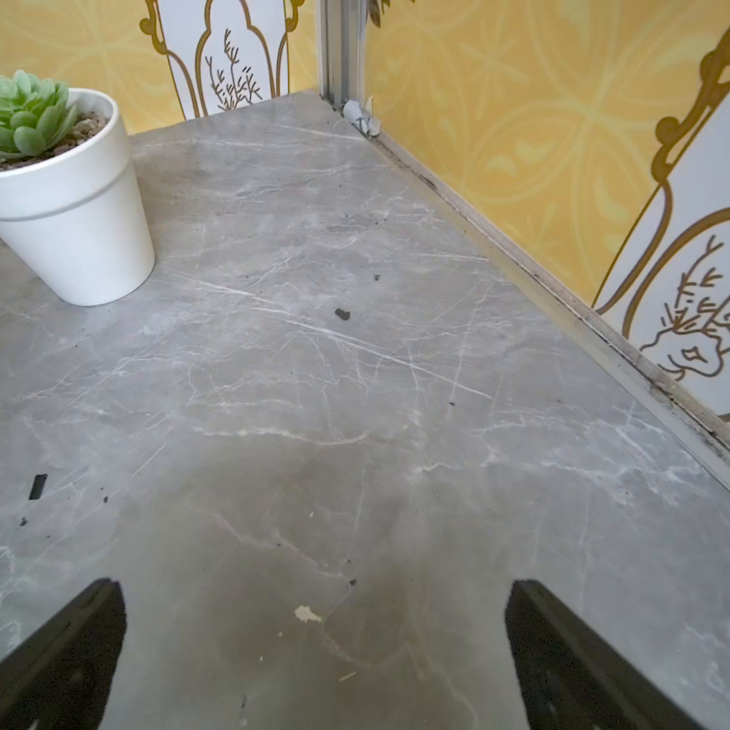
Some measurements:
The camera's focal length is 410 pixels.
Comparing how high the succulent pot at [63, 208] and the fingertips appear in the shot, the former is higher.
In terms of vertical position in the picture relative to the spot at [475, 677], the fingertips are further up.
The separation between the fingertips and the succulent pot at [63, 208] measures 210 millimetres.
